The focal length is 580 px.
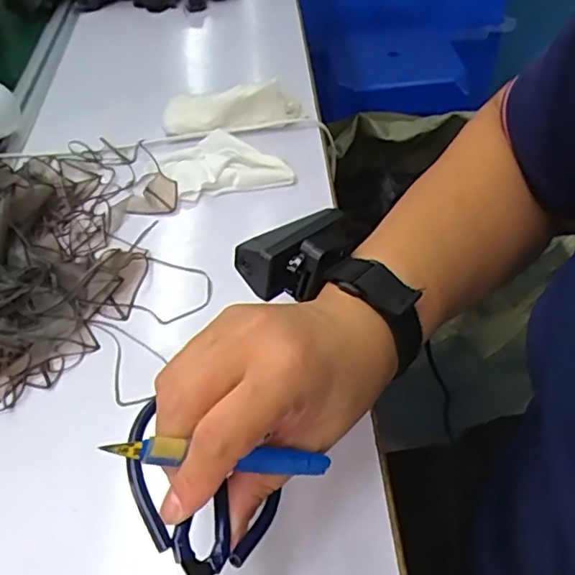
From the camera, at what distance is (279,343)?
24.2 centimetres

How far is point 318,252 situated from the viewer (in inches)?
12.31

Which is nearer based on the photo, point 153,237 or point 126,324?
point 126,324

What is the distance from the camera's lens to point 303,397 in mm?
241

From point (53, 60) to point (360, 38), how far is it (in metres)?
0.692

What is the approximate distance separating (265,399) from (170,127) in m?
0.394

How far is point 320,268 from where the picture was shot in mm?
315

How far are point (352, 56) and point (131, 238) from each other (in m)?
0.874

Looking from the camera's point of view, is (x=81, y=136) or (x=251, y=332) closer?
(x=251, y=332)

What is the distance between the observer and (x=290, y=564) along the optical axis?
30.7 centimetres

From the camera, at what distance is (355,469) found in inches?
12.82

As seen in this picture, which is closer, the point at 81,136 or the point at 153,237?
the point at 153,237

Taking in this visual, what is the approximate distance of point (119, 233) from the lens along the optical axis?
1.564 ft

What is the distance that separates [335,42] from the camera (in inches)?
47.50

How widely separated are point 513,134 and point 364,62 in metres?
0.884

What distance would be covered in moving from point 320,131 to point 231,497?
1.311 ft

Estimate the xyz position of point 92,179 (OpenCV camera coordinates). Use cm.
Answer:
(-17.7, -9.8, 52.3)

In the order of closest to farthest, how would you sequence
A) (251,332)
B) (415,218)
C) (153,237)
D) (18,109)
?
(251,332) < (415,218) < (153,237) < (18,109)

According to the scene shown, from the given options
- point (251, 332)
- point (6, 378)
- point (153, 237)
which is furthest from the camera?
point (153, 237)

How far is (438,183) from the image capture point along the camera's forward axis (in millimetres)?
372

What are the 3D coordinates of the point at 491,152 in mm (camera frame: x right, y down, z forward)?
(130, -86, 367)

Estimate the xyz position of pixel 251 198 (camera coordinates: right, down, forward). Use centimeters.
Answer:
(-3.1, -7.8, 50.6)

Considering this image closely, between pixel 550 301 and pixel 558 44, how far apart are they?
155 millimetres
